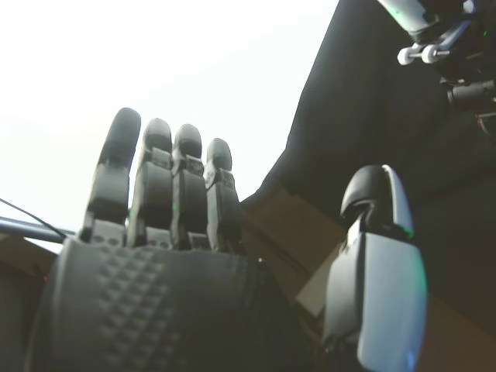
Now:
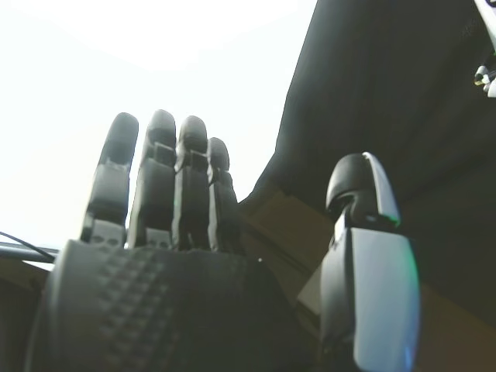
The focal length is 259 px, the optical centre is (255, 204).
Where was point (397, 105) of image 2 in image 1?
[407, 112]
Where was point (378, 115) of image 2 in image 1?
[388, 122]
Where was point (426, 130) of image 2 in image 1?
[434, 139]
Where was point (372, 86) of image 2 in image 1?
[383, 93]
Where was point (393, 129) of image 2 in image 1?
[401, 136]
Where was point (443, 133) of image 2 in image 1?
[451, 143]
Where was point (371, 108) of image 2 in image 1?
[381, 115]
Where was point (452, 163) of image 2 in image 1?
[458, 172]
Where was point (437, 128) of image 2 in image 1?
[445, 137]
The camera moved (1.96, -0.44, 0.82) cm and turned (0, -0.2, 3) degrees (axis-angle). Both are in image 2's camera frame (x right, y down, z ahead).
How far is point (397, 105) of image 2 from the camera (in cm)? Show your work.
Match in image 1: (407, 112)
Lens distortion: small
With the camera's turn undone = (407, 112) rotated by (0, 0.2, -3) degrees = (403, 104)
Disparity in x = 403 - 397 = 6 px, too small to triangulate
Depth by eye: about 59.1 cm
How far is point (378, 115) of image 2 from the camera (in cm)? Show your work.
Match in image 1: (388, 122)
Lens distortion: small
With the camera's turn undone = (388, 122) rotated by (0, 0.2, -3) degrees = (385, 115)
Disparity in x = 385 - 378 = 7 px, too small to triangulate
Depth by eye: about 62.3 cm
